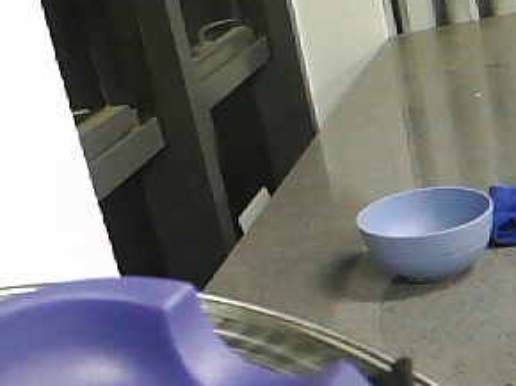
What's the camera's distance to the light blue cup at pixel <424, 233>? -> 40.0 in
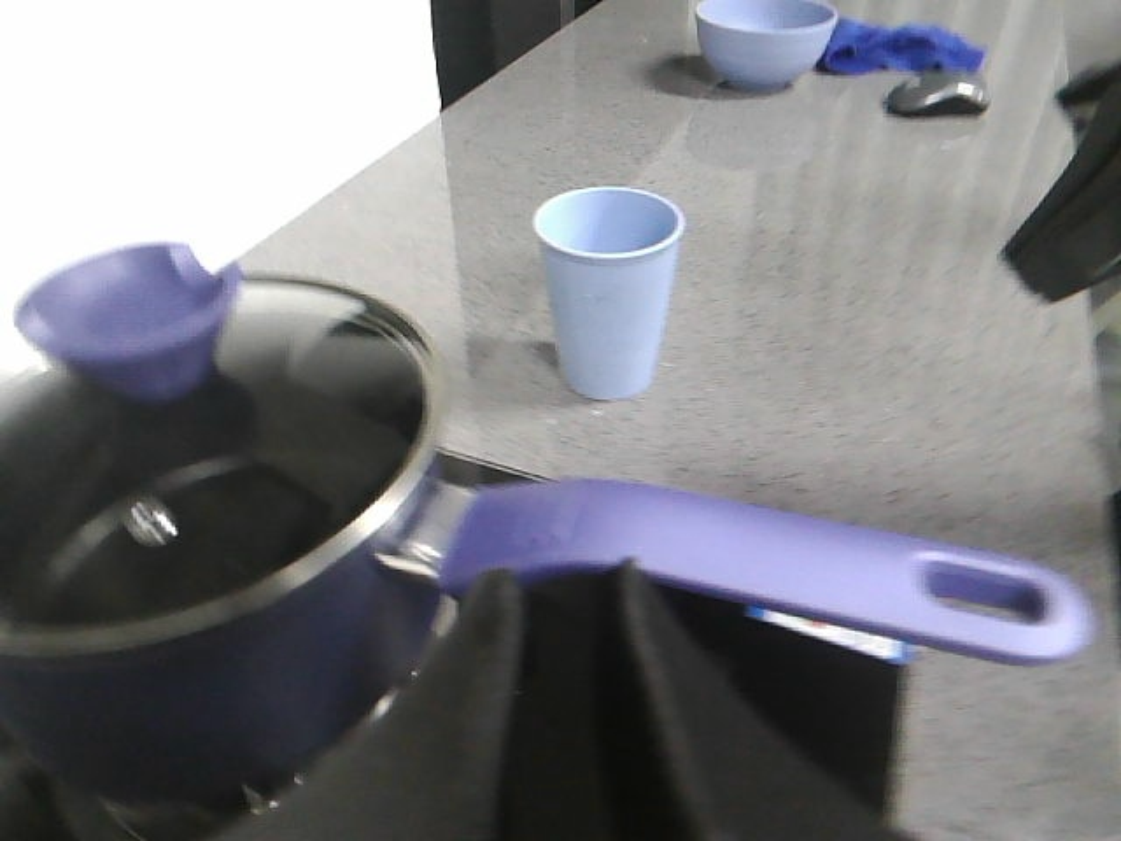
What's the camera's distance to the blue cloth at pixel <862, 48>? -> 38.8 in
